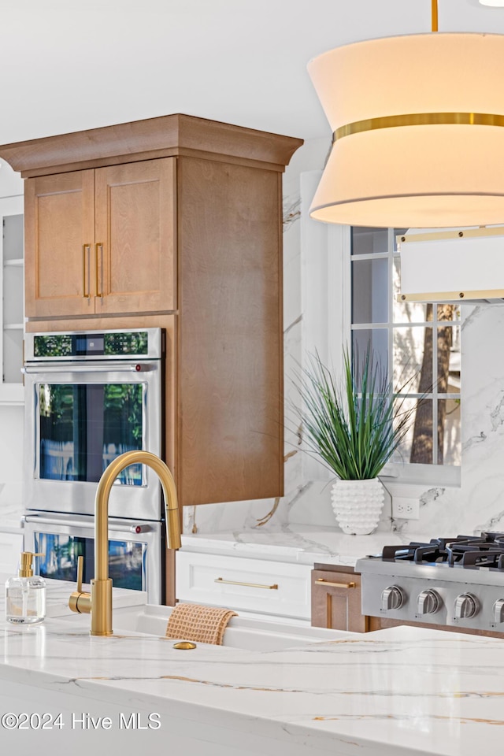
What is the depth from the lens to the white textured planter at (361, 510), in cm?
387.3
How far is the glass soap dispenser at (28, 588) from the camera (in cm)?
199.0
